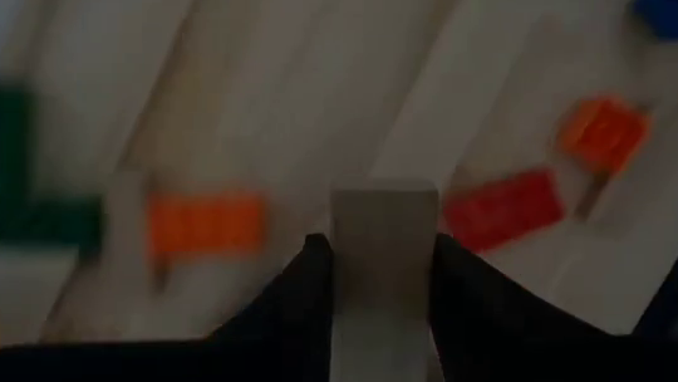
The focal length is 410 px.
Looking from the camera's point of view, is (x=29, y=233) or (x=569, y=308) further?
(x=569, y=308)

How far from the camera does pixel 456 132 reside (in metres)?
0.24

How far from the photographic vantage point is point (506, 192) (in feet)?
0.74

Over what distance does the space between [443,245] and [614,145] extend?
0.595 feet

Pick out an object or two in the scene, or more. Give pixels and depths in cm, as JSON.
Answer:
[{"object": "red brick", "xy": [502, 209], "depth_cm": 22.7}, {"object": "green brick", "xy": [4, 179], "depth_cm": 23.3}, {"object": "plain tan wooden block", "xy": [382, 241], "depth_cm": 9.2}]

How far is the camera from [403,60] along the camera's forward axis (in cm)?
23.6

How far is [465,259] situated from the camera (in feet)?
0.28

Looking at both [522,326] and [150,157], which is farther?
[150,157]

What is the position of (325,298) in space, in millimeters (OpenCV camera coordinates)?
(-2, 19, 73)

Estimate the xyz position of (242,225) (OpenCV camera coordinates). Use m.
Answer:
(-0.054, 0.020, 0.233)

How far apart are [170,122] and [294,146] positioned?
0.08m

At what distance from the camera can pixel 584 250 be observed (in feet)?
0.82

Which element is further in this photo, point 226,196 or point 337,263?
point 226,196

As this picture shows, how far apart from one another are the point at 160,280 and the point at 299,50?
16.5 centimetres

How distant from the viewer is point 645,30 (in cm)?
22.9

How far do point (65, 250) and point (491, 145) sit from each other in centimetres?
25.7

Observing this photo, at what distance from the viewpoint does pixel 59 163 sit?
25.0cm

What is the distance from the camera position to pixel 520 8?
23.0 centimetres
